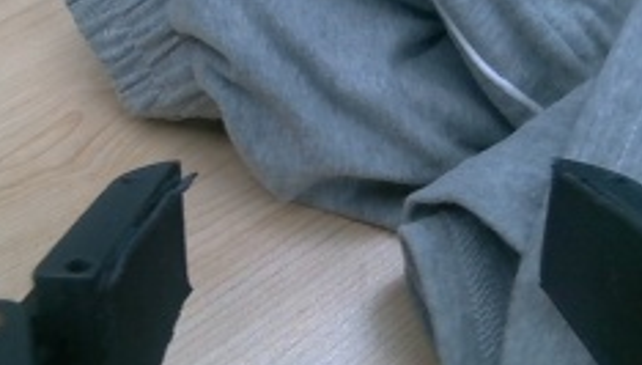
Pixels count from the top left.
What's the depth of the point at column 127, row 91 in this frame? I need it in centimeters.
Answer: 20.0 cm
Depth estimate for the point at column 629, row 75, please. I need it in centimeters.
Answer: 15.1 cm
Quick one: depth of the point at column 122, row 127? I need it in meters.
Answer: 0.209 m
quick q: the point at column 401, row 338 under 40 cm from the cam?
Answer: yes
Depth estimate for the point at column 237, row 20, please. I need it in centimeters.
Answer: 17.0 cm
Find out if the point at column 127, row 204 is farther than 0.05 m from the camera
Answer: yes
